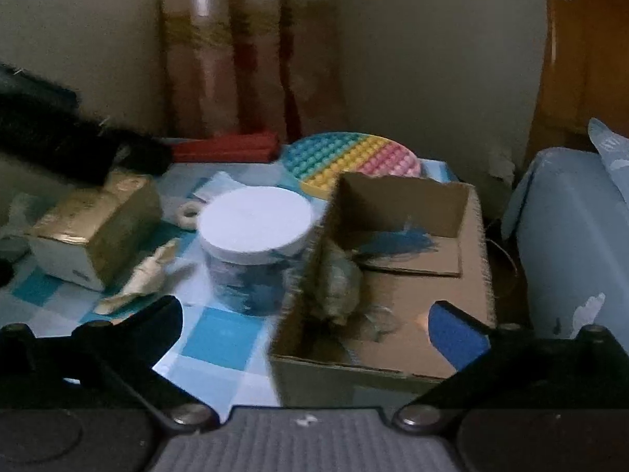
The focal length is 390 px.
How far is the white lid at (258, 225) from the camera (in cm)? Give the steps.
Real span ≈ 9.2 cm
Edges: (197, 225), (311, 225)
Span in the image = 311 - 197 = 114 px
Depth = focal length · real span / span in the image = 390 · 9.2 / 114 = 31.5 cm
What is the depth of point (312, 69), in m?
0.93
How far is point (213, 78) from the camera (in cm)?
63.3
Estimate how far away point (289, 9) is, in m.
0.77
